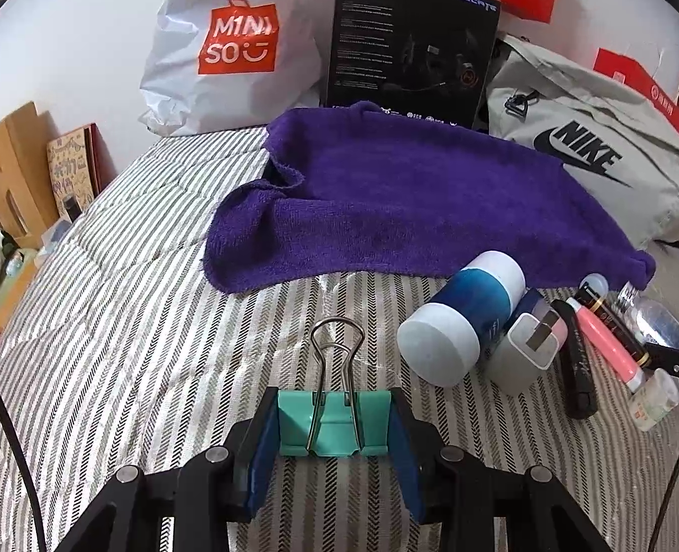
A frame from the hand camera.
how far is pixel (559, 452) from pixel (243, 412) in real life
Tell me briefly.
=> roughly 15 cm
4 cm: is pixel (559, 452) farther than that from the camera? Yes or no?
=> yes
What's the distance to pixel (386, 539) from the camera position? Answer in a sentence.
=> It's 8 cm away.
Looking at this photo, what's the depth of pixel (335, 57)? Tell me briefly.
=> Close to 33 cm.
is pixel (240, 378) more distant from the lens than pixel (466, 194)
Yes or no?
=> no
